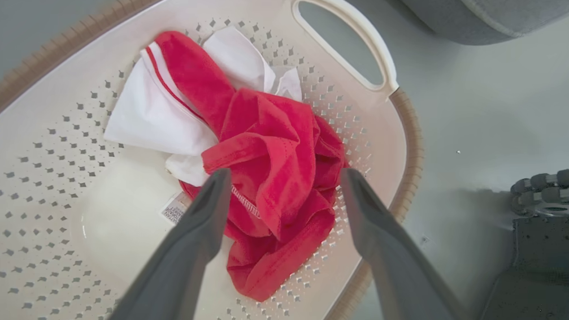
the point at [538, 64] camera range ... 54.5 centimeters
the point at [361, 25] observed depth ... 19.3 centimeters
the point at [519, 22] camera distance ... 31.6 centimeters
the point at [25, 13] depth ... 29.2 centimeters
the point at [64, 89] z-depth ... 17.2 centimeters
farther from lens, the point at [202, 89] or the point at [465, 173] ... the point at [465, 173]
